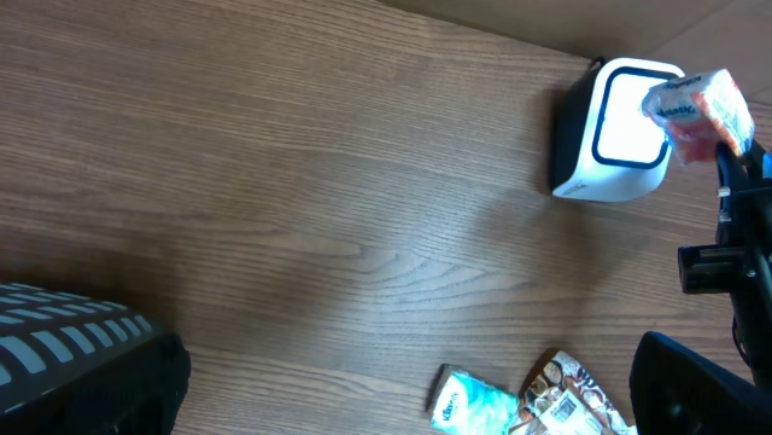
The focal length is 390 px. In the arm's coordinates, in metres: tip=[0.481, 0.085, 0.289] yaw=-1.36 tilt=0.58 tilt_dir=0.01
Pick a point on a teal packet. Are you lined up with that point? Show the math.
Teal packet: pixel (473, 410)
Where the gripper would land: (347, 284)
Offset right in the picture: about 0.117 m
Offset up in the picture: about -0.113 m
Picture right, in the arm's axes = (cos(yaw), sin(yaw)) = (cos(-1.36), sin(-1.36)) = (0.209, -0.978)
Picture up, in the arm's axes = (-sin(yaw), cos(yaw)) = (0.978, 0.209)
Move = offset right * picture right + offset up * picture up = 0.117 * (0.209, -0.978) + (-0.113) * (0.978, 0.209) = (-0.086, -0.138) m
Target = tip + move = (0.481, 0.085) + (-0.086, -0.138) = (0.395, -0.053) m
Length of the move = sqrt((-0.086)^2 + (-0.138)^2) = 0.163 m
Lined up (within 0.02 m)? 0.163 >= 0.02, so no
